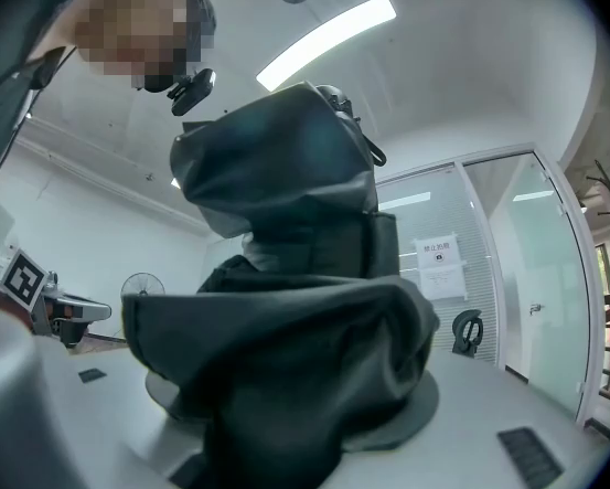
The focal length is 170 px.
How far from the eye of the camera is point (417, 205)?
3.973 feet

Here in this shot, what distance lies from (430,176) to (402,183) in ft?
0.85

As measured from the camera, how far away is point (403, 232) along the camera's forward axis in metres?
1.23

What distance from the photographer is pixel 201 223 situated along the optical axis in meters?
3.09

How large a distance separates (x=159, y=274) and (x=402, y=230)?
387.2cm

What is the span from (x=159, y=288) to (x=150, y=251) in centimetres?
84.5

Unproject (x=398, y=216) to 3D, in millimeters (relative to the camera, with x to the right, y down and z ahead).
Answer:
(770, -230, 1281)

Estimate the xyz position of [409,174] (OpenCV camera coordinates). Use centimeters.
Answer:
(93.4, -61.9, 131.3)

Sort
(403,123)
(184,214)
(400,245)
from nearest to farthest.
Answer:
(400,245) < (403,123) < (184,214)

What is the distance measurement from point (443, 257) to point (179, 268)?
4.03 meters

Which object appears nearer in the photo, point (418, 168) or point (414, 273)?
point (414, 273)

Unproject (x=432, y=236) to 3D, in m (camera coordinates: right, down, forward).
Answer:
(0.944, -0.065, 1.080)

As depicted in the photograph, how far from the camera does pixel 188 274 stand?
2973 mm

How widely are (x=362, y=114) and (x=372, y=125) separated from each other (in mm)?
161

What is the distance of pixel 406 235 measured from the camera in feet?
3.94

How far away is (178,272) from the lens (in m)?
2.82

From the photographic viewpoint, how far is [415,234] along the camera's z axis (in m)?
1.16

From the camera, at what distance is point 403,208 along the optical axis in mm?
1281

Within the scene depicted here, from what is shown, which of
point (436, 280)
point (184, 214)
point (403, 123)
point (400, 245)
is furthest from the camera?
point (184, 214)

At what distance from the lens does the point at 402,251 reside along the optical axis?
3.887ft

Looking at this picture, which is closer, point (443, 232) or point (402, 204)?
point (443, 232)

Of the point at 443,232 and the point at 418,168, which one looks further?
the point at 418,168

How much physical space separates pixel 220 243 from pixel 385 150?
120.07 inches
